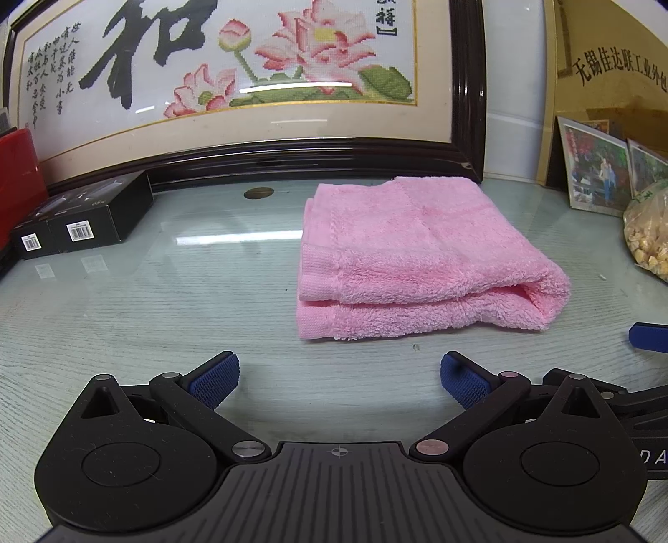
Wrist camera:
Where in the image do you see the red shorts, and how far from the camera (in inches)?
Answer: not found
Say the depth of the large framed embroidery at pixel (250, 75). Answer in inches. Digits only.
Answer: 12
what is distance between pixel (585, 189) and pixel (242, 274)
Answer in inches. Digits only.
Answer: 18
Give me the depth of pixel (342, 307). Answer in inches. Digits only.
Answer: 6
